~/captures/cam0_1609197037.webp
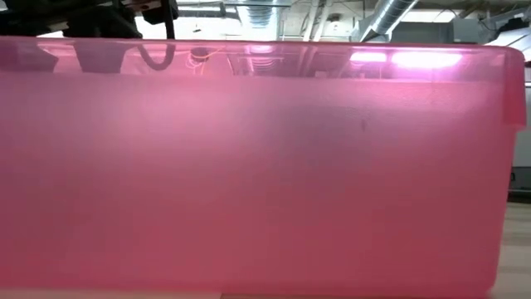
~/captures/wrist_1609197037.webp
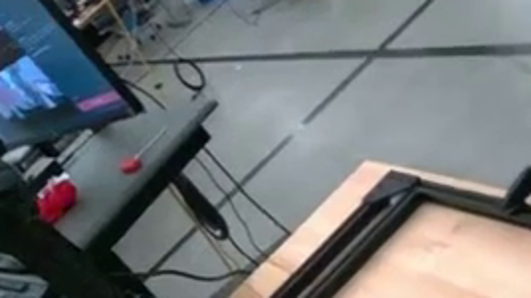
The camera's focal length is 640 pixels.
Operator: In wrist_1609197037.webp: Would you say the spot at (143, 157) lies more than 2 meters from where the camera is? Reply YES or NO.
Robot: NO
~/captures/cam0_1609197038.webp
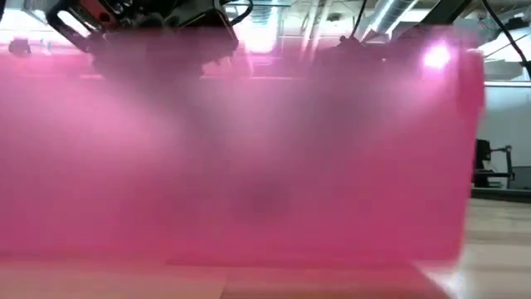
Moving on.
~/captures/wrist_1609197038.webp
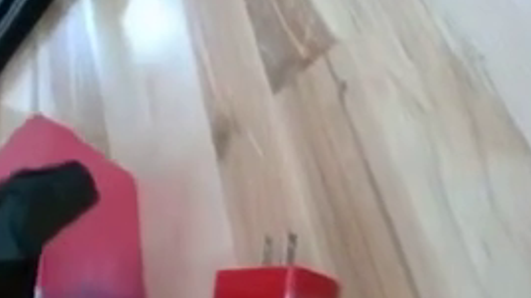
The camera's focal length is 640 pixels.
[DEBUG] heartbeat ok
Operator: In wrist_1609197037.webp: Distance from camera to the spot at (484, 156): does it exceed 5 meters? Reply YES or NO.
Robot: NO
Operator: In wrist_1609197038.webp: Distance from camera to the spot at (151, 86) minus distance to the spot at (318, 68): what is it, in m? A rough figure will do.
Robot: 0.1
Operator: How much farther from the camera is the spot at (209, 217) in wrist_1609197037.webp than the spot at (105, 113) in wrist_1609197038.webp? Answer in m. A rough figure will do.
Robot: 1.3
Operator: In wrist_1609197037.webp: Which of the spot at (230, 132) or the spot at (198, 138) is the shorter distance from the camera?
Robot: spot at (198, 138)
